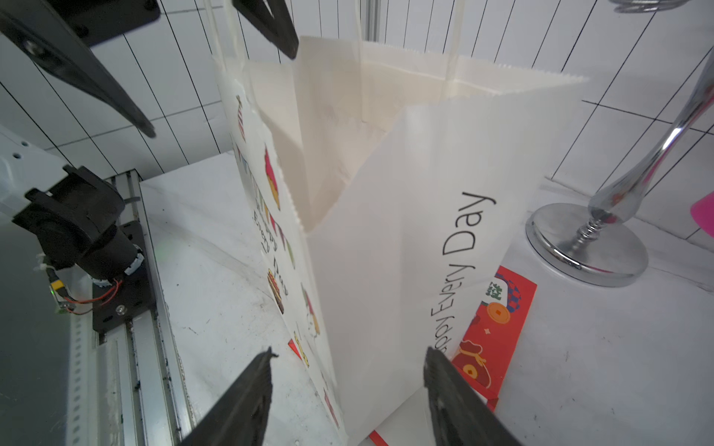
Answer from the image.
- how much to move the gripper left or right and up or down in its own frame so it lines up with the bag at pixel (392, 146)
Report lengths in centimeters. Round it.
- Right by 1 cm; up by 7 cm.
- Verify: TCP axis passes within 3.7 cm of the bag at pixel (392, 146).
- No
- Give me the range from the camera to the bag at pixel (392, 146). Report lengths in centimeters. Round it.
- Roughly 8 cm.
